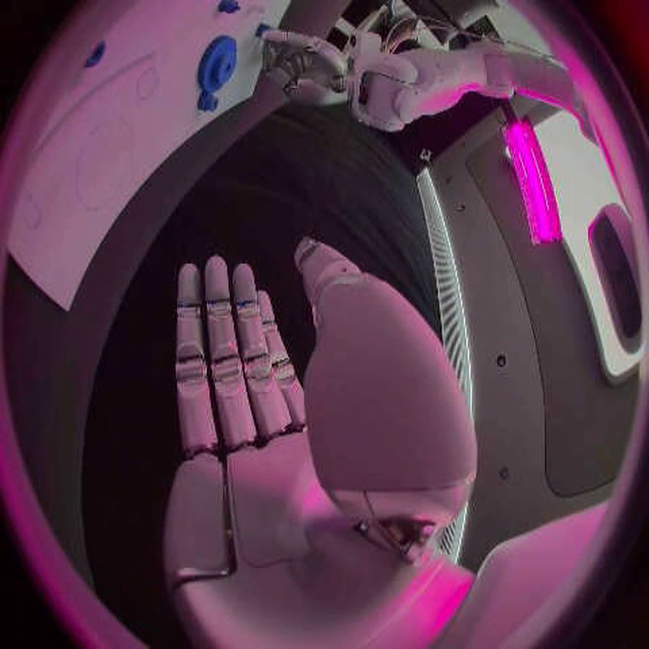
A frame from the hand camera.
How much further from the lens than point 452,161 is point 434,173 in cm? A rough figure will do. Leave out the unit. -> 27
